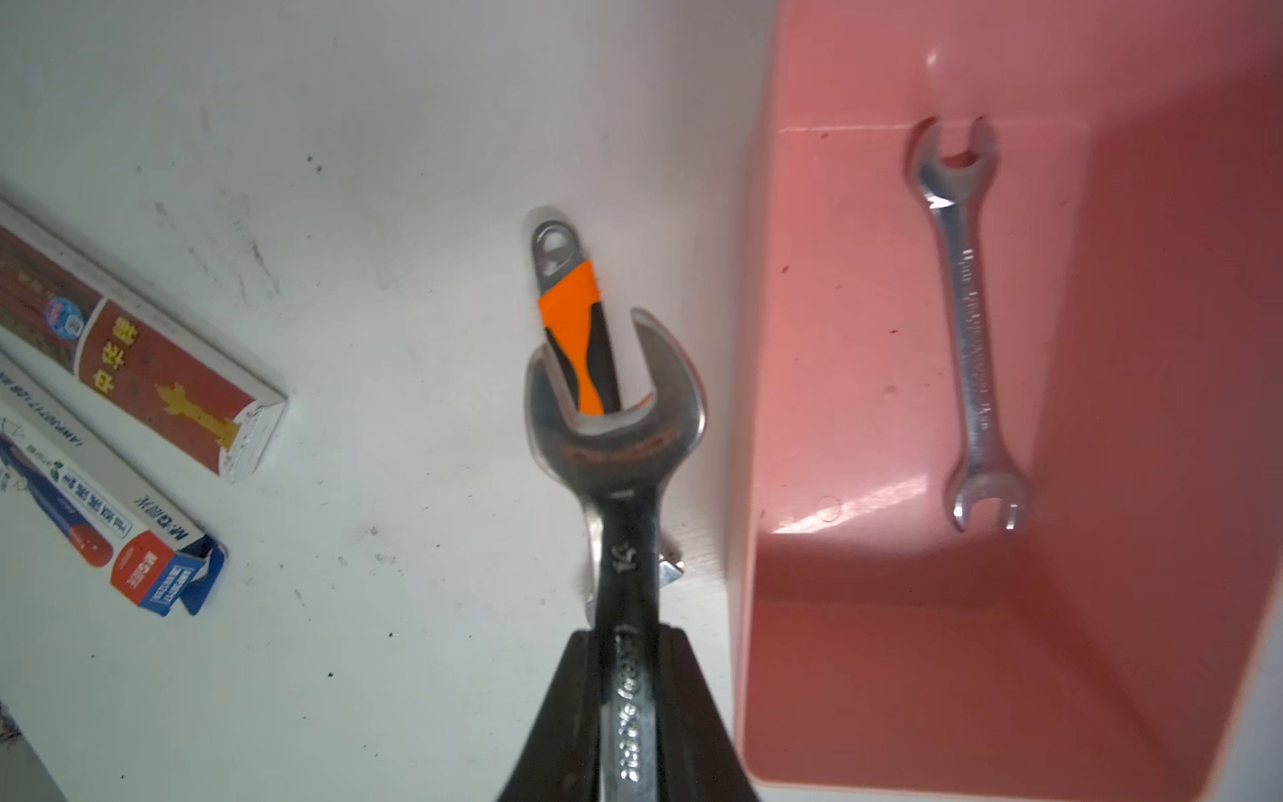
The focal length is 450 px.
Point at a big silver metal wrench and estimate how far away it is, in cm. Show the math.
Pixel: (951, 188)
Endpoints: (953, 166), (985, 499)
Size in pixels = √((985 − 953)² + (499 − 166)²) = 335 px
Physical size ≈ 14.1 cm
Depth = focal length × physical size ÷ size in pixels = 450 × 14.1 ÷ 335 = 18.9 cm
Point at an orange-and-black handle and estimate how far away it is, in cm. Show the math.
Pixel: (568, 282)
Endpoints: (544, 325), (602, 311)
Size in pixels = √((602 − 544)² + (325 − 311)²) = 60 px
Physical size ≈ 2.6 cm
Depth = focal length × physical size ÷ size in pixels = 450 × 2.6 ÷ 60 = 19.5 cm
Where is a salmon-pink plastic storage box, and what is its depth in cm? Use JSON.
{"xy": [1036, 663], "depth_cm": 20.4}
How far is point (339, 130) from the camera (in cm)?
20.2
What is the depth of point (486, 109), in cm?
19.5
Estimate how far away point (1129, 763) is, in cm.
16.7
